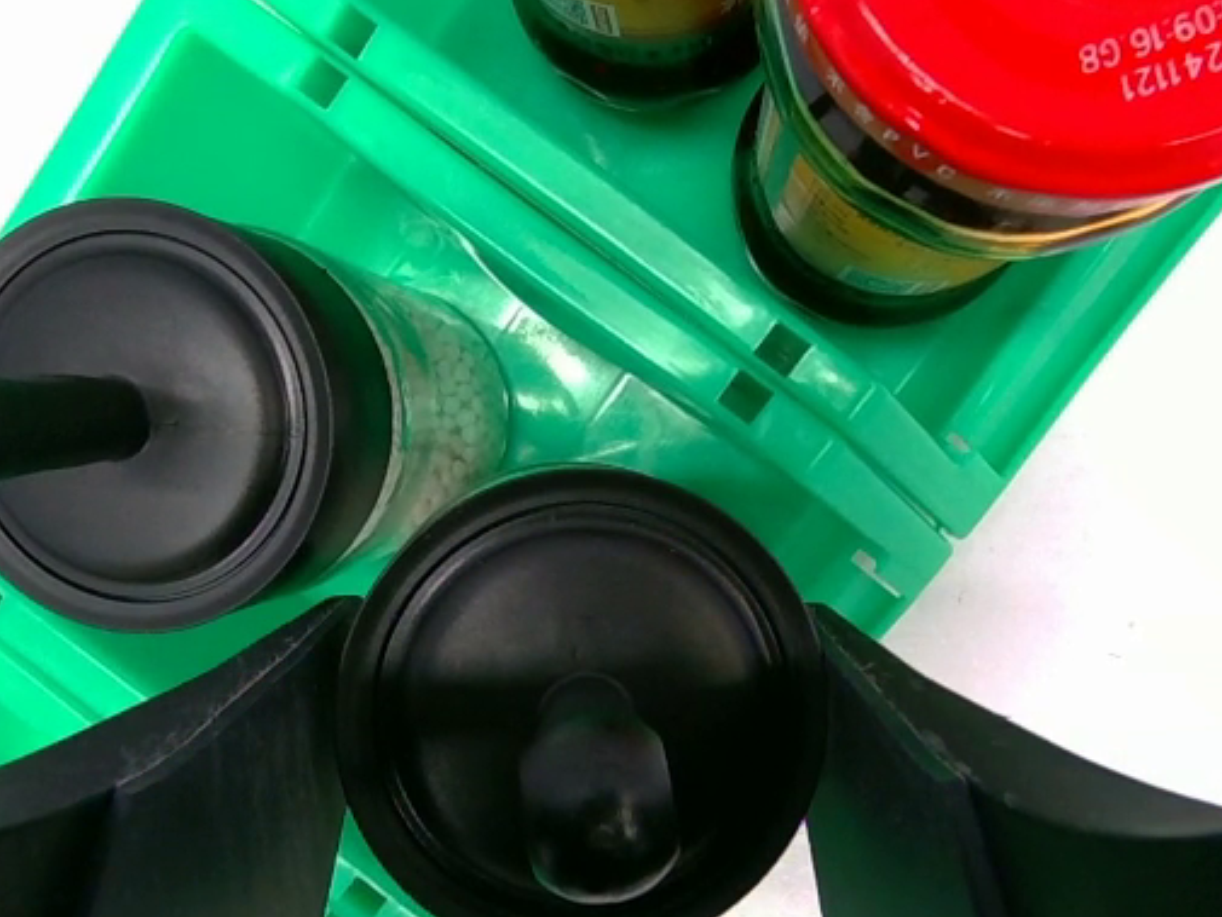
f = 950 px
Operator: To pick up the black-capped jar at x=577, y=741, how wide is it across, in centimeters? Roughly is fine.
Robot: ~6 centimeters
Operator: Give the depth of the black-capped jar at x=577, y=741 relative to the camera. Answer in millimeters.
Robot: ~92 millimeters
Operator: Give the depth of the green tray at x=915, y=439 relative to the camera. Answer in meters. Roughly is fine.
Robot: ~0.16 meters
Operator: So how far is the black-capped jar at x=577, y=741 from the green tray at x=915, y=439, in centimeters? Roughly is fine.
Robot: ~10 centimeters
